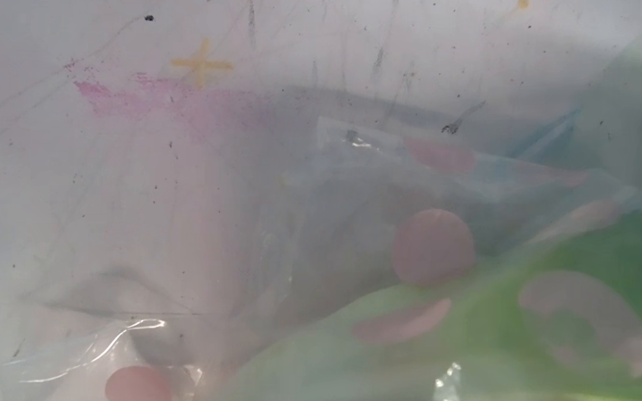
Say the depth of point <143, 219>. roughly 15.2 centimeters
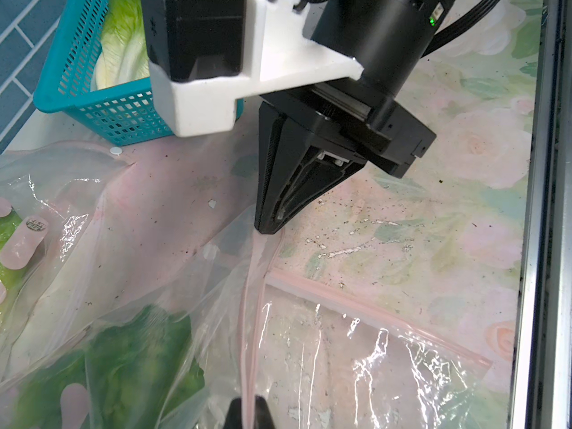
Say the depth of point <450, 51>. roughly 41.3 centimeters
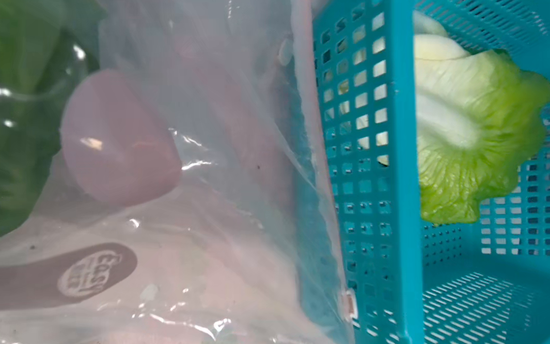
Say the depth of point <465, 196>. roughly 27.8 centimeters
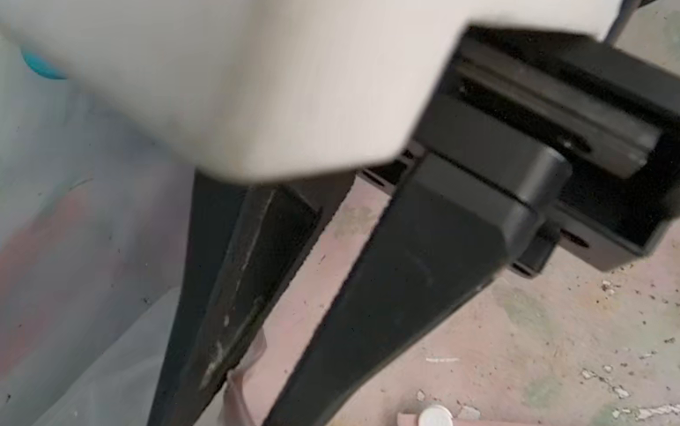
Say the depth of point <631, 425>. roughly 30.3 centimeters
